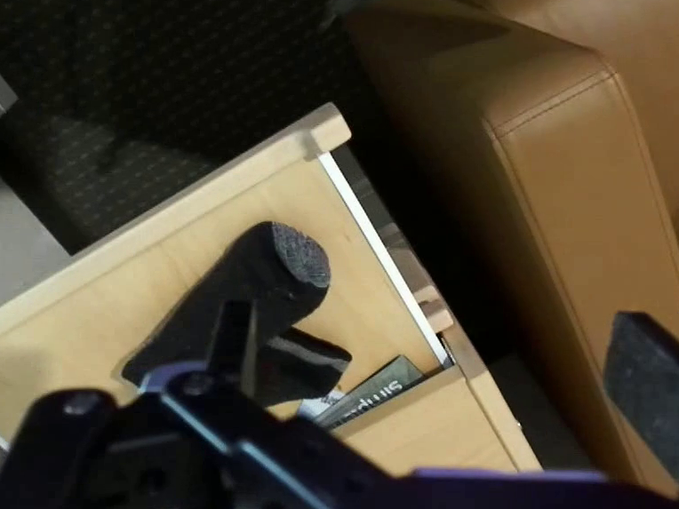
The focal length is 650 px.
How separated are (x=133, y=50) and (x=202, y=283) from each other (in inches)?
30.41

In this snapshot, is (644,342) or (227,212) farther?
(227,212)

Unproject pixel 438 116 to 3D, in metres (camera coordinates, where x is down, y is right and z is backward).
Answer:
(-0.142, 0.101, -0.674)

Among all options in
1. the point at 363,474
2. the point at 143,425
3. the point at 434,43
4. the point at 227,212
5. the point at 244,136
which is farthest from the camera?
the point at 244,136

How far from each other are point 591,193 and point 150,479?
1.647ft

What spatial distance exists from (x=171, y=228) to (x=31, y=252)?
65.9 centimetres

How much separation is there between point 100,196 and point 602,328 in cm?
94.3

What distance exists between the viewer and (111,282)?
0.478 metres

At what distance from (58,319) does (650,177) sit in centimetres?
48.5

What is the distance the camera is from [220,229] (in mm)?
475

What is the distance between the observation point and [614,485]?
0.318 feet

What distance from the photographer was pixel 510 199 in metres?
0.549

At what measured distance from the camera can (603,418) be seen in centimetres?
67.6

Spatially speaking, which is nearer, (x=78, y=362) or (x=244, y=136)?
(x=78, y=362)

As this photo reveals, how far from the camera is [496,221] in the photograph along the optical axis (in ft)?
2.147

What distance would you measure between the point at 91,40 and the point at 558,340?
0.886 m

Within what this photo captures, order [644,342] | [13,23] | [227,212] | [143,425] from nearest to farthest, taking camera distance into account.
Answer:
[143,425] → [644,342] → [227,212] → [13,23]

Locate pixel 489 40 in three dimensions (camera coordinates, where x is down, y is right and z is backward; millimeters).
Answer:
(-199, 138, -609)

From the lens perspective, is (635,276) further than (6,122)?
No

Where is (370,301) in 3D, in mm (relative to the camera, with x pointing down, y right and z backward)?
(37, 24, -518)

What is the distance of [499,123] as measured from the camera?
508mm

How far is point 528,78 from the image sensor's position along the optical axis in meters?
0.512

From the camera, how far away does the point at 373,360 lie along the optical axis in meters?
0.543
